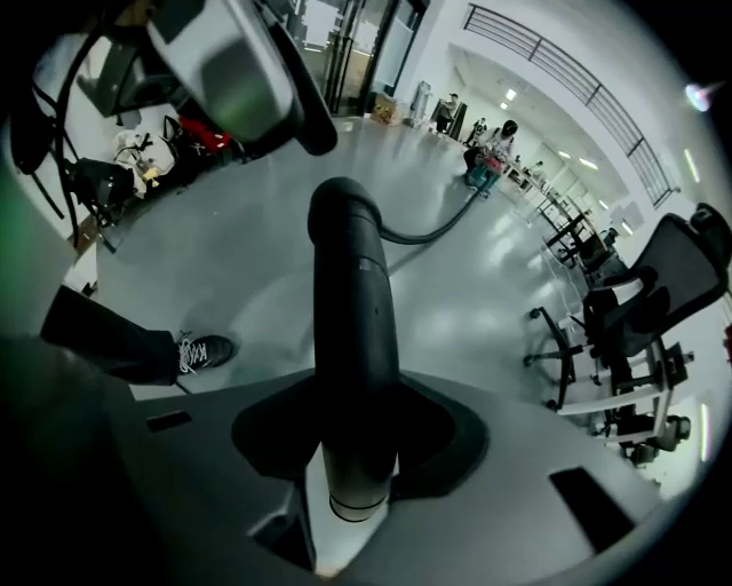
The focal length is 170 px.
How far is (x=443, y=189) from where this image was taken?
1.45 metres

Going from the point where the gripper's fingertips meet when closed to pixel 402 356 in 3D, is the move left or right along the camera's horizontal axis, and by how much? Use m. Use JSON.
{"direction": "right", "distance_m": 0.160}

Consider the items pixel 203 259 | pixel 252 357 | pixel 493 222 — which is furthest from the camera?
pixel 493 222

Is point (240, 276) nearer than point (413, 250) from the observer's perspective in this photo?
Yes

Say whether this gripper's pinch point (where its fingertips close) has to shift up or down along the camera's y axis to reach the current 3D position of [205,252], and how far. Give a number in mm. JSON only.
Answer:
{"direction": "up", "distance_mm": 204}

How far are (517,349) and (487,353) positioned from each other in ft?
0.91

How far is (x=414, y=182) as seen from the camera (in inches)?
53.00

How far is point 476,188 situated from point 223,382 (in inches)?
106.00

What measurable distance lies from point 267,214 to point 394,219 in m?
0.70

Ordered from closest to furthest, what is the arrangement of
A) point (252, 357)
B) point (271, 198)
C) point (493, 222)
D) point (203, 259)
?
point (252, 357)
point (203, 259)
point (271, 198)
point (493, 222)

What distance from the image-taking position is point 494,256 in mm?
1092

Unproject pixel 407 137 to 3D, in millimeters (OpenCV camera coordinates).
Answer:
(795, -2476, 2304)

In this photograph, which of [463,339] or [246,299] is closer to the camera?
[246,299]

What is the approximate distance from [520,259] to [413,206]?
1.15m

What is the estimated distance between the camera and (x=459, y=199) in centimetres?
142.7

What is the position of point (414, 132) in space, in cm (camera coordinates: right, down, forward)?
(114.0, -322.4, 281.2)

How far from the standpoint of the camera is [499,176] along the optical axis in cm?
151.4

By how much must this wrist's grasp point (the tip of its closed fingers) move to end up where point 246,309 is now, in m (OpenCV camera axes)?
(-0.395, 0.028, 0.442)

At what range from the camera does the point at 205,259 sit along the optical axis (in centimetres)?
59.2

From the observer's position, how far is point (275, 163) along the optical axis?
3.421 ft

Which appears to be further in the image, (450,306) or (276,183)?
(276,183)

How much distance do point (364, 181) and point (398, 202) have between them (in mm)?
298

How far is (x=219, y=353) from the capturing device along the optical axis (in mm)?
428

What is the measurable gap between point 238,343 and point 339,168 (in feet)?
4.27

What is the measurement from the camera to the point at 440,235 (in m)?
1.00

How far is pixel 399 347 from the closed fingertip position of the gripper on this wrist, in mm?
557

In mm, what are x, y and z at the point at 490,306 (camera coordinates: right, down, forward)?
(727, 109, 832)
